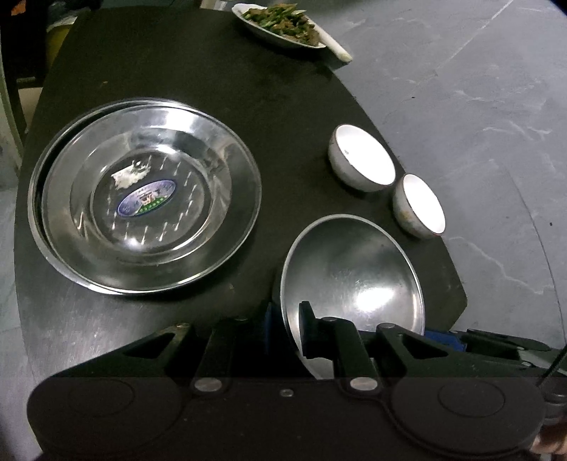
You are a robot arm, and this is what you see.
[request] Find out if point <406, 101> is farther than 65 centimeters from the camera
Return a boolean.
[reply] False
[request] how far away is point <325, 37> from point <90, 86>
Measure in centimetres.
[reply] Around 42.7 centimeters.
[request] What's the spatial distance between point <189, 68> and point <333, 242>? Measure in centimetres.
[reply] Around 27.5 centimeters.
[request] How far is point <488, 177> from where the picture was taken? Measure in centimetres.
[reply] Around 27.7 centimeters.
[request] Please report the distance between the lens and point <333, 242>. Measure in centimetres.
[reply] Around 19.5 centimeters.
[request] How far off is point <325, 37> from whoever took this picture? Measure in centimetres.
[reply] Around 39.9 centimeters.
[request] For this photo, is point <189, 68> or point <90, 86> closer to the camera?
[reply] Point <90, 86>.
